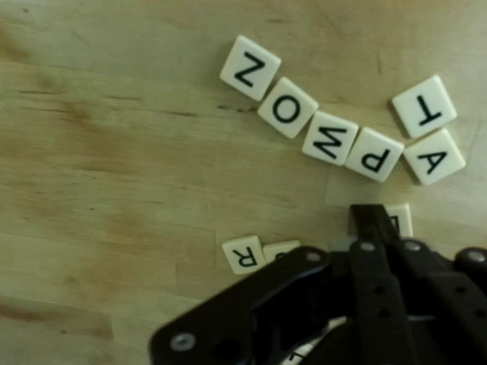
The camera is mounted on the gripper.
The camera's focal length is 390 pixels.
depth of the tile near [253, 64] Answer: 149 mm.
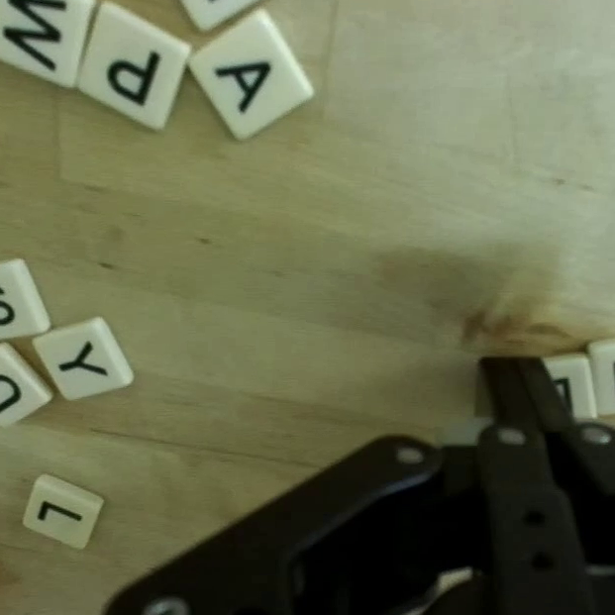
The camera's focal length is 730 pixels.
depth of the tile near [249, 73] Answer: 143 mm.
